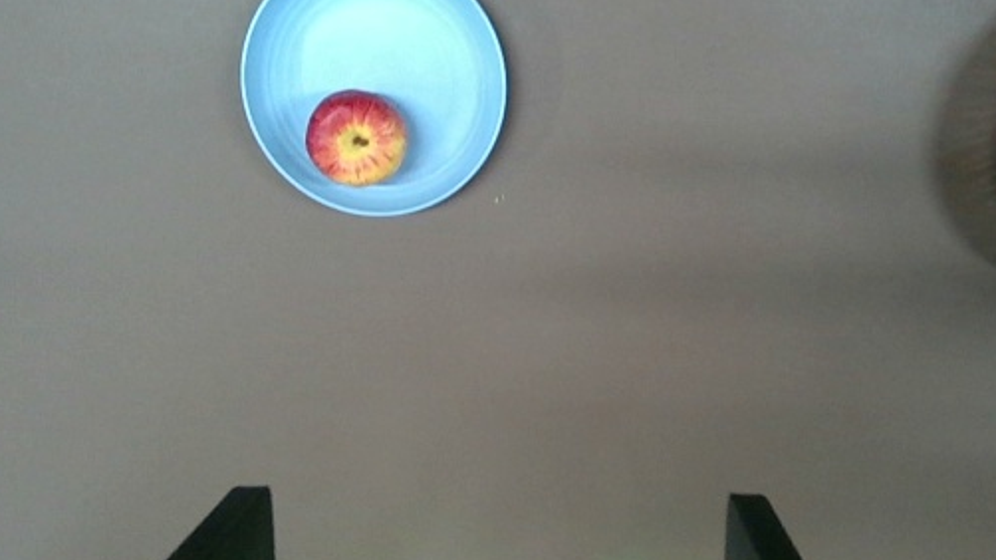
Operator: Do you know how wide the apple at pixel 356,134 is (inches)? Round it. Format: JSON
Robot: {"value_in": 3}
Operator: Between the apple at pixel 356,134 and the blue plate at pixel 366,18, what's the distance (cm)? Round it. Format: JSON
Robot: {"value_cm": 10}
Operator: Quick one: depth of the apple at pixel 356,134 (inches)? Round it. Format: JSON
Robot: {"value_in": 22}
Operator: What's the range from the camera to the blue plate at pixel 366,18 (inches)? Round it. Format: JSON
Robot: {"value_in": 23}
